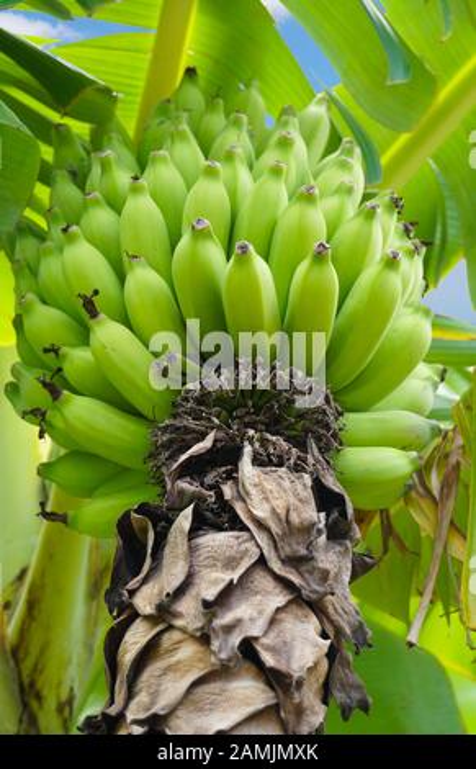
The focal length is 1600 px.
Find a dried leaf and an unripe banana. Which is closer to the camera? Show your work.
Dried leaf: at (221, 701), depth ≈ 112.4 cm
Unripe banana: at (363, 321), depth ≈ 136.7 cm
Comparison: 112.4 < 136.7
Answer: dried leaf
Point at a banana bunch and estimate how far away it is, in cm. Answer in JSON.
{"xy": [223, 274], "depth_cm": 137.5}
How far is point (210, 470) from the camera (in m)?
1.274
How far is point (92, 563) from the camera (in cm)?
168.7
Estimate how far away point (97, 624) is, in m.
1.666
